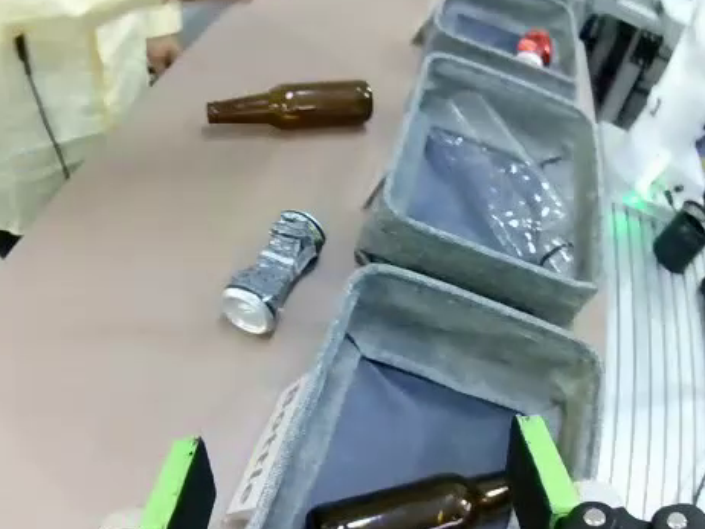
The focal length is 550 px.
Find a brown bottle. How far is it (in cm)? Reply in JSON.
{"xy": [313, 102], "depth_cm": 59.7}
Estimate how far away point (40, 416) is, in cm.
41.2
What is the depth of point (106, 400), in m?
0.429
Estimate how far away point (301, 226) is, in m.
0.487
